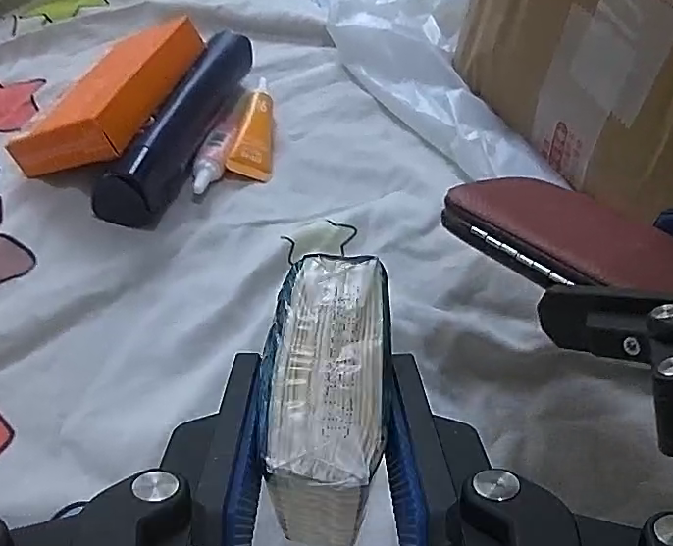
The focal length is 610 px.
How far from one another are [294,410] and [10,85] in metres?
0.35

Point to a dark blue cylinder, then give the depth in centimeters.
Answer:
(178,135), 27.6 centimeters

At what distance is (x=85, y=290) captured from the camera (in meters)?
0.25

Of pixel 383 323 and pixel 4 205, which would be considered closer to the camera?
pixel 383 323

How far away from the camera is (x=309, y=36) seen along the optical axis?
38.8cm

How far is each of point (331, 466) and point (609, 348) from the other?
0.291 feet

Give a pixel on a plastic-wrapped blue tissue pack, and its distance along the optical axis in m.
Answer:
(332, 362), 0.103 m

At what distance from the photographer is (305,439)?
9.5 cm

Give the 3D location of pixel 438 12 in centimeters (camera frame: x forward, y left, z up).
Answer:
(39.2, -7.2, 18.2)

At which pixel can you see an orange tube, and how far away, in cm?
[252, 141], 30.7 cm

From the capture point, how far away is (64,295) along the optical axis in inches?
9.70

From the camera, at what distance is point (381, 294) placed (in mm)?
111

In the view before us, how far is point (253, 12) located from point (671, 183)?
0.29 m

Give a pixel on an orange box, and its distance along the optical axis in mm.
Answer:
(111, 107), 254 mm

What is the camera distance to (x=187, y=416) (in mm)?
215

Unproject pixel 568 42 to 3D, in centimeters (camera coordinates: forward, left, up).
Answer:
(26.1, -11.3, 10.9)

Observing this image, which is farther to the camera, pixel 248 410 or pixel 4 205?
pixel 4 205

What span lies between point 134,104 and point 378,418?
0.728 feet

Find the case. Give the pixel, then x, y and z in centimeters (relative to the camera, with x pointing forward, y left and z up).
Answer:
(542, 223), at (18.3, -6.5, 1.5)

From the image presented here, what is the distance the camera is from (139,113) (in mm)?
268

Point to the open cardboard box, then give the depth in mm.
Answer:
(640,37), 224 mm

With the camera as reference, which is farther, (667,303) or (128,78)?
(128,78)

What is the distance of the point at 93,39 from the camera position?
37.3 cm
